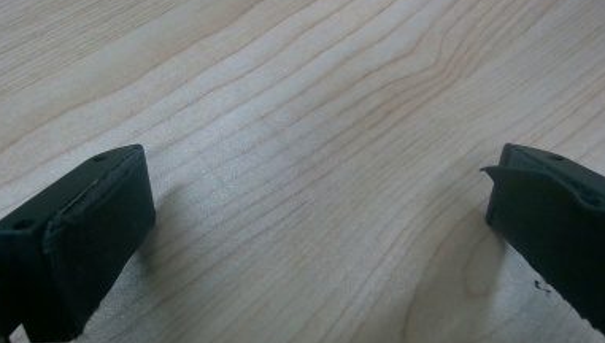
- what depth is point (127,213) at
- Close to 7.6 centimeters.
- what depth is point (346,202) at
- Close to 10.3 centimeters.
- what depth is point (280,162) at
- Close to 10.7 centimeters.
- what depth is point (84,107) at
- Close to 11.2 centimeters.
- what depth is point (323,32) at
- Close to 12.4 centimeters.
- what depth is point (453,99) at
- Close to 11.6 centimeters.
